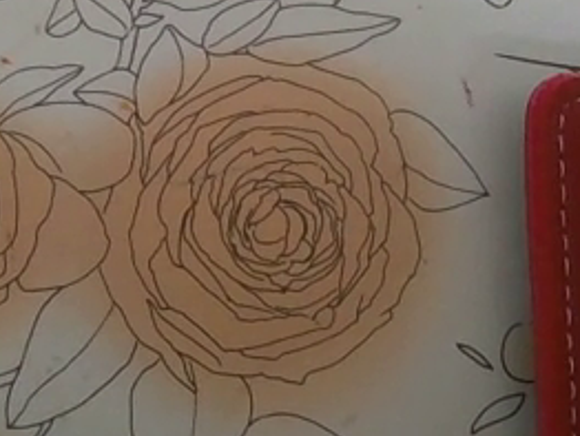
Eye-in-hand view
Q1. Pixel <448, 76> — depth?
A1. 116 millimeters

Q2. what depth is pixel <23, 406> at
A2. 106 millimeters

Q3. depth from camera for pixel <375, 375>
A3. 115 millimeters

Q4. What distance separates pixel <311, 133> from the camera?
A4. 113 millimeters

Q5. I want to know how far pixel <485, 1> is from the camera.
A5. 117 millimeters

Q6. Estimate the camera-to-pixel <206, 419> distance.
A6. 111 millimeters

